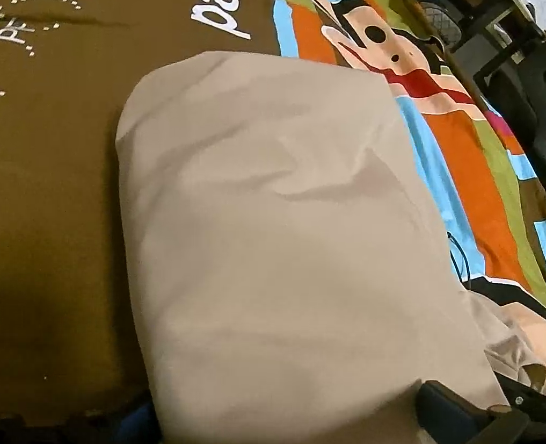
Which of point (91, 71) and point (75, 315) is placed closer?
point (75, 315)

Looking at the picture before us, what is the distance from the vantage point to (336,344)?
0.13 meters

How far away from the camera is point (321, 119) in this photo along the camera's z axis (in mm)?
189

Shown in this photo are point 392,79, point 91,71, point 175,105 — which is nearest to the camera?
point 175,105

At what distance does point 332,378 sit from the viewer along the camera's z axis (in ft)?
0.41

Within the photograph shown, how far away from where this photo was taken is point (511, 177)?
51.5cm

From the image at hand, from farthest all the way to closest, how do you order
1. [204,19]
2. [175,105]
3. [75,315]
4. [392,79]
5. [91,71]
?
[392,79] > [204,19] > [91,71] > [175,105] > [75,315]

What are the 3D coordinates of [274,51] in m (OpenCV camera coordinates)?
(0.000, -0.192, 0.418)

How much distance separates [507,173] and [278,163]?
490 millimetres

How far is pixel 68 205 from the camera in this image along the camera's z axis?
177 millimetres

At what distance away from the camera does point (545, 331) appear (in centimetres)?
32.5

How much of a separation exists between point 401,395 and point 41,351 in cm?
14.2

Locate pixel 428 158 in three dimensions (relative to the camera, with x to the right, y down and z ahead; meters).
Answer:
(0.186, -0.083, 0.457)

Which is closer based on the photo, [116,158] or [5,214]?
[5,214]

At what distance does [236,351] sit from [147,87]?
139 mm

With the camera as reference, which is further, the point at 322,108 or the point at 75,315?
the point at 322,108

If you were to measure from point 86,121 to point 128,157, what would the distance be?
75mm

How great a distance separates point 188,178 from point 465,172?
0.42 meters

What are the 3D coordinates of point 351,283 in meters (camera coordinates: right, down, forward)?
(0.030, 0.023, 0.146)

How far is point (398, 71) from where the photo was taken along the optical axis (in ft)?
1.97

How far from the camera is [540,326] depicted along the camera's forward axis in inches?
12.86

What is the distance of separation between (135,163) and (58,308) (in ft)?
0.23

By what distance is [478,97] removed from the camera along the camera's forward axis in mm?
610
